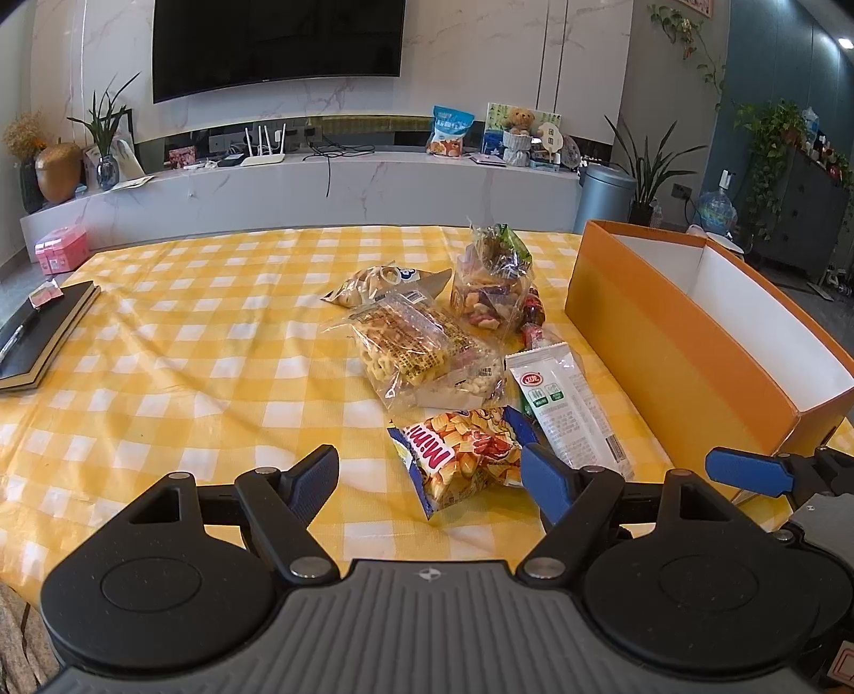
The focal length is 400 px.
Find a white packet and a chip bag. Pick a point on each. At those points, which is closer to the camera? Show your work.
White packet: pixel (576, 427), depth ≈ 25.6 cm
Chip bag: pixel (452, 454), depth ≈ 21.8 cm
Comparison: 21.8 < 25.6
Closer: chip bag
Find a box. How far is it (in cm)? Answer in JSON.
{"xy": [716, 357], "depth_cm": 22.8}
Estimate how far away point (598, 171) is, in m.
1.48
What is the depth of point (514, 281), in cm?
35.0
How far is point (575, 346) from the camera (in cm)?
39.0
